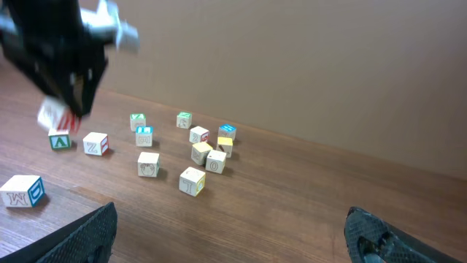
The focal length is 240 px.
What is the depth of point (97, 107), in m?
0.607
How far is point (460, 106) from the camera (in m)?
0.494
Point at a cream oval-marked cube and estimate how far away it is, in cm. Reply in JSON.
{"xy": [148, 160], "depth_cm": 38.5}
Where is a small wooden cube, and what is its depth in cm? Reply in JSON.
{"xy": [22, 191], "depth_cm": 28.8}
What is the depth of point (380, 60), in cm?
50.3
